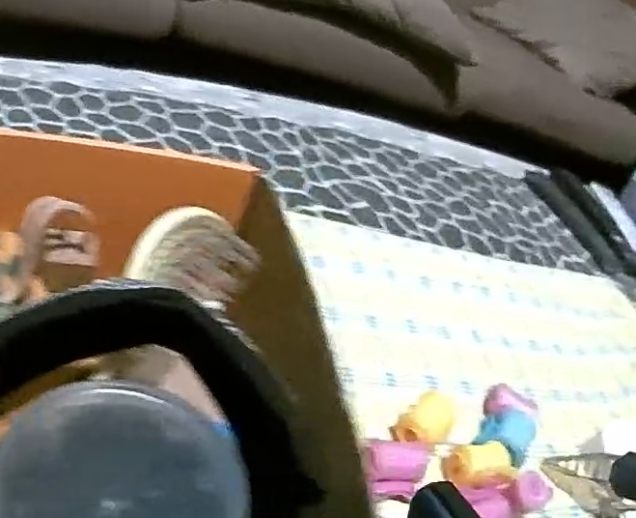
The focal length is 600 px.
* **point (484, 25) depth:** 152.8 cm
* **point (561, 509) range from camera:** 31.7 cm
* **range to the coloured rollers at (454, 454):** 29.5 cm
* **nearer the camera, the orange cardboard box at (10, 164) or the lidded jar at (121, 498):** the lidded jar
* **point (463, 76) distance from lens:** 112.6 cm
